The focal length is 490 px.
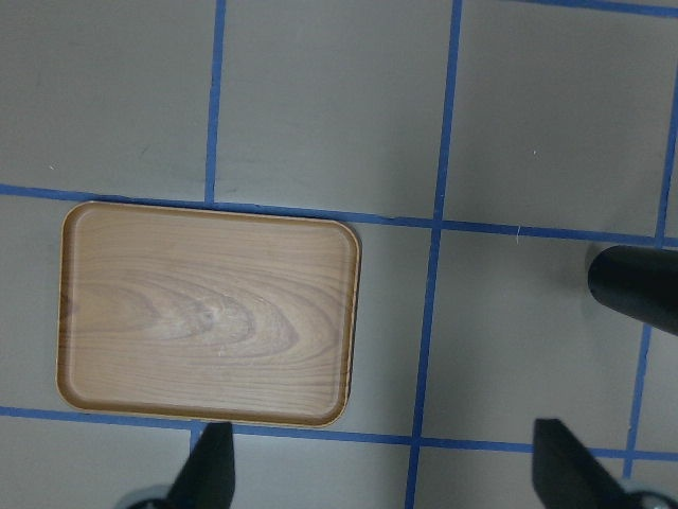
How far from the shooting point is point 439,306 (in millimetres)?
534

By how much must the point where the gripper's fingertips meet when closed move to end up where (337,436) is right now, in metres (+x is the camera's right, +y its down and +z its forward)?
(-0.019, 0.144, 0.383)

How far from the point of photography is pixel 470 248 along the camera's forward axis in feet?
1.740

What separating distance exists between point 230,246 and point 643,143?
0.457 m

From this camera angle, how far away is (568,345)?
54.1cm

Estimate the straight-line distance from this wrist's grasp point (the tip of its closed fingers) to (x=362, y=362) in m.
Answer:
0.382

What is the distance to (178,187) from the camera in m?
0.520

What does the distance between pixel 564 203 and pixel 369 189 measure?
0.211m

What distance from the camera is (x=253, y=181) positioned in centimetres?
52.1

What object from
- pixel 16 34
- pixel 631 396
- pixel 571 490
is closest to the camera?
pixel 571 490

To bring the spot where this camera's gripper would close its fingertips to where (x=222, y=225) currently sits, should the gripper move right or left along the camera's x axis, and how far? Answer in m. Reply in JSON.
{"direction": "left", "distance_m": 0.140}

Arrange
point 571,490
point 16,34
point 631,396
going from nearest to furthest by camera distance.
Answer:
point 571,490
point 16,34
point 631,396

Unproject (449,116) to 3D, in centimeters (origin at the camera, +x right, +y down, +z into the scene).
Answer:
(11.2, -14.6, 52.0)

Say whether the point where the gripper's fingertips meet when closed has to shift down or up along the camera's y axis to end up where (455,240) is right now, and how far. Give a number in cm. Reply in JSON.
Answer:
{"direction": "up", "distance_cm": 7.3}

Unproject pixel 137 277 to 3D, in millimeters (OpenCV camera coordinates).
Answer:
(-221, 25, 524)

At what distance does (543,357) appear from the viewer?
541 mm

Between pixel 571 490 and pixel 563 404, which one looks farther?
pixel 563 404

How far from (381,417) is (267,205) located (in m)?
0.264

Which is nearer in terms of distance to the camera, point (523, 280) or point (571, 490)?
point (571, 490)

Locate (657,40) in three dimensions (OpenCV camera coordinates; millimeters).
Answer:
(333, -226, 518)

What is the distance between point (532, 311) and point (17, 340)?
1.839 feet

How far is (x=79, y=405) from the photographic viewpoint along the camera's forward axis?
1.746ft

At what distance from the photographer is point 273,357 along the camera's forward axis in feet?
1.751

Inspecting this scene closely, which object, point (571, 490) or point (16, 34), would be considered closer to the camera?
point (571, 490)

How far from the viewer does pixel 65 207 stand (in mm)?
519

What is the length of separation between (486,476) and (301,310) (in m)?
0.281

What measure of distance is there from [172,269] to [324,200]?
0.179 m
